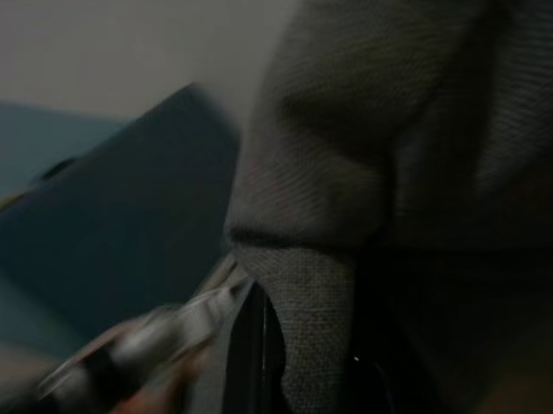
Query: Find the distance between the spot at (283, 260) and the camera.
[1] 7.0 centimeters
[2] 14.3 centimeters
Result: [1] 7.0 centimeters
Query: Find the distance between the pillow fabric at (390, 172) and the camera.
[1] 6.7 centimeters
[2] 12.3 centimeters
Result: [1] 6.7 centimeters
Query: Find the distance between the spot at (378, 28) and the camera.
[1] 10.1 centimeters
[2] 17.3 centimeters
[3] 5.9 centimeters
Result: [3] 5.9 centimeters
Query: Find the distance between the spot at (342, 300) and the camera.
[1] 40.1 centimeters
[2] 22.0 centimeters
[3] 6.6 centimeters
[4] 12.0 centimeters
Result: [3] 6.6 centimeters
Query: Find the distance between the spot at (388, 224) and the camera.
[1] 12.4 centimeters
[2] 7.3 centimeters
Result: [2] 7.3 centimeters
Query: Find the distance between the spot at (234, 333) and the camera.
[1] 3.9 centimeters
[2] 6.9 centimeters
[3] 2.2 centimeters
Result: [2] 6.9 centimeters
